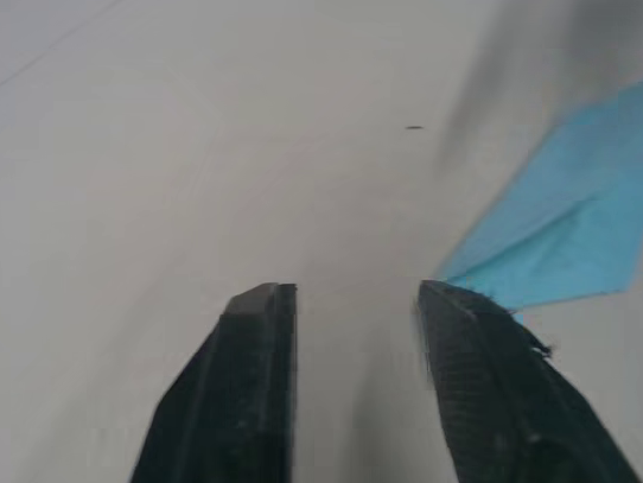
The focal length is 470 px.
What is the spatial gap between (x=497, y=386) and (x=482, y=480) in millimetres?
16

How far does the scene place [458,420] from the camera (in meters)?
0.076

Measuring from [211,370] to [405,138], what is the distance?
193mm

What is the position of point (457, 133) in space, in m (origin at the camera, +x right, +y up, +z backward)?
(0.067, 0.053, -0.232)

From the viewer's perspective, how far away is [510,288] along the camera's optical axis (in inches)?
6.64

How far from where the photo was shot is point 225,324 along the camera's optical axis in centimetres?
7.1

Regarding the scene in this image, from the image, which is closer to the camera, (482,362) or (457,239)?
(482,362)

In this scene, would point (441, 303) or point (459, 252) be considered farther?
point (459, 252)

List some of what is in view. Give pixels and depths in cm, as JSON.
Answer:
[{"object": "paper", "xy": [575, 227], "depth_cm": 18.8}]

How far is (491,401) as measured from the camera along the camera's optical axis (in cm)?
6.4

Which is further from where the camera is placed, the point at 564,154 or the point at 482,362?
the point at 564,154

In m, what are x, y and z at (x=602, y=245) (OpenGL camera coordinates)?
(0.110, -0.001, -0.183)

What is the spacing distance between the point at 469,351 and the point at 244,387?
0.035m

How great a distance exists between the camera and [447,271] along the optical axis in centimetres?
17.7

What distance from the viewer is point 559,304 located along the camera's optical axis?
169 millimetres

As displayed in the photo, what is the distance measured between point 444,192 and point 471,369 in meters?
0.147

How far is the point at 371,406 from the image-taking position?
13.2 centimetres

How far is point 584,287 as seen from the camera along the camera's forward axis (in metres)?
0.171
